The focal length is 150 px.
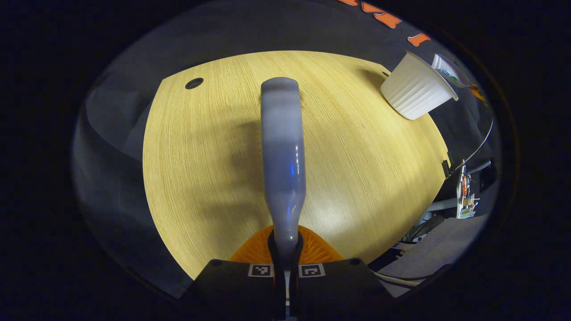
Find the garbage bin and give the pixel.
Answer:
(415,91)

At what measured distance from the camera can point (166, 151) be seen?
0.658ft

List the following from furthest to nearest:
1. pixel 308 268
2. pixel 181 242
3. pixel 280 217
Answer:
pixel 181 242, pixel 280 217, pixel 308 268

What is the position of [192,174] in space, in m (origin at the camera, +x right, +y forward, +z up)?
(-0.151, 0.197, -0.020)

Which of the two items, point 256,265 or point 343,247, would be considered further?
point 343,247

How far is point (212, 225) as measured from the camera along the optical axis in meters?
0.18

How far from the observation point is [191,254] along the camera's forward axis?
0.16 metres

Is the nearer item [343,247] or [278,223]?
[278,223]

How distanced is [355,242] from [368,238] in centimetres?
3.0

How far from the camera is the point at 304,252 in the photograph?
0.09m

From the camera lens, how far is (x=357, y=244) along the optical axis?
0.19 m

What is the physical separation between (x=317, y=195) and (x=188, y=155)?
229mm

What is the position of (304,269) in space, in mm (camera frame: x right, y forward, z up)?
(11, 62, -72)

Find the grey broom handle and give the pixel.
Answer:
(282,151)

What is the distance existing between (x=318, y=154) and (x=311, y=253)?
17.4 centimetres

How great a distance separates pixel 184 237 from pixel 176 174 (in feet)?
0.41

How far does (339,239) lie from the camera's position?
193 mm

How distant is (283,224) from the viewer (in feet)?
0.33

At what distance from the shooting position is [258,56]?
29.8 centimetres

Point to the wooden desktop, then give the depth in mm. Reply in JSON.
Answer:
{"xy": [357, 169], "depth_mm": 231}
